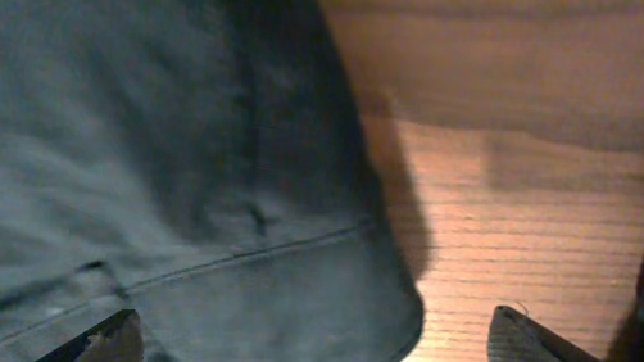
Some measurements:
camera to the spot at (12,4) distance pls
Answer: 11.2 cm
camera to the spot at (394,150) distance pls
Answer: 12.5 cm
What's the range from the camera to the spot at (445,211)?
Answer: 13.0 cm
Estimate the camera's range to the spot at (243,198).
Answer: 12.7 cm
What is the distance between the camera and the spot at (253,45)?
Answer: 11.3 cm
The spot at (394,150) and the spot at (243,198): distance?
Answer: 4.8 cm
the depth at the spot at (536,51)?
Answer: 11.6 cm
